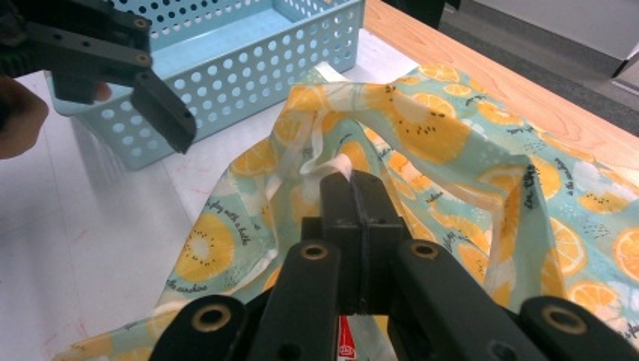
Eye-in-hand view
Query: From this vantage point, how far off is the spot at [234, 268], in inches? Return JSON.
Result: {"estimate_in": 9.0}
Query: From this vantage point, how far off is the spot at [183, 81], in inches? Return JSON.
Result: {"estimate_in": 10.7}
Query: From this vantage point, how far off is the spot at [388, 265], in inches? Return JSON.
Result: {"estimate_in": 3.1}
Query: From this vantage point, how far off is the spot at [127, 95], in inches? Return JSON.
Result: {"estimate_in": 9.9}
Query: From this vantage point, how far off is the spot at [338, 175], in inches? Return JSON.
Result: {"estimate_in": 4.8}
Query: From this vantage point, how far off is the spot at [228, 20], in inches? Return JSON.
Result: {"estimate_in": 18.0}
